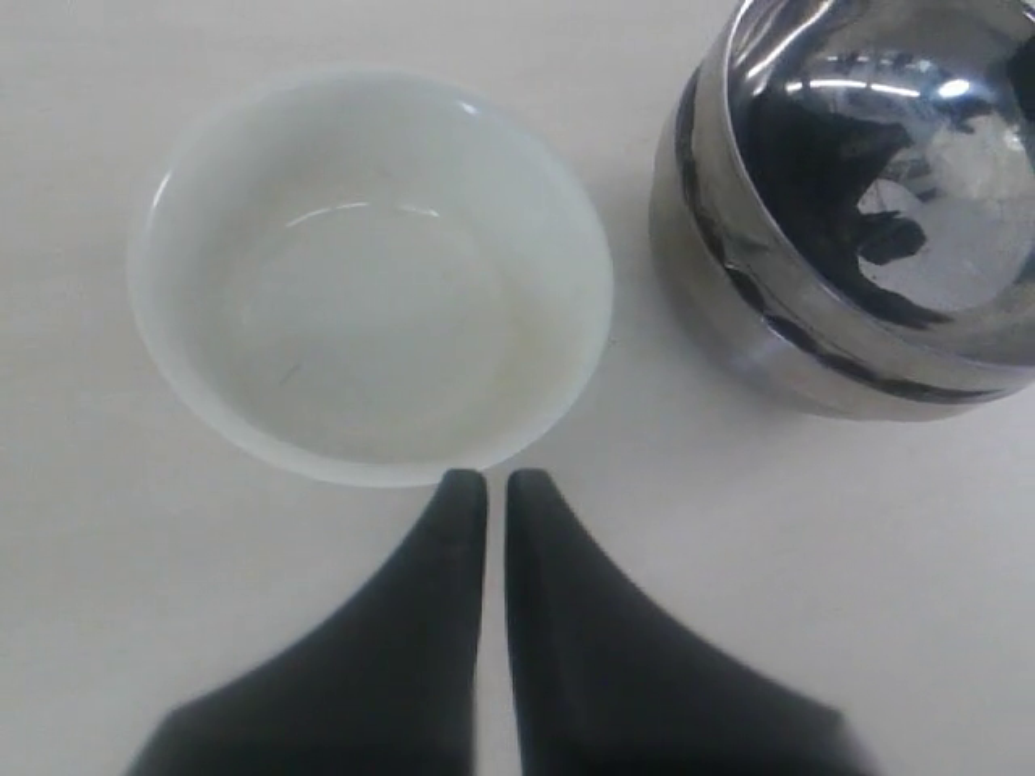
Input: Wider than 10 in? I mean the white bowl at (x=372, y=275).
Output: nope
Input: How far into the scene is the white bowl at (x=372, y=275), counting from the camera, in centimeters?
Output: About 26.0 cm.
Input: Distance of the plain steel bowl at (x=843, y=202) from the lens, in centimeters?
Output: The plain steel bowl at (x=843, y=202) sits about 25.8 cm away.
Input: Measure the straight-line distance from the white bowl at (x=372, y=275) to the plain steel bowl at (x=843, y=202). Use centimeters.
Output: That's roughly 15.4 cm.
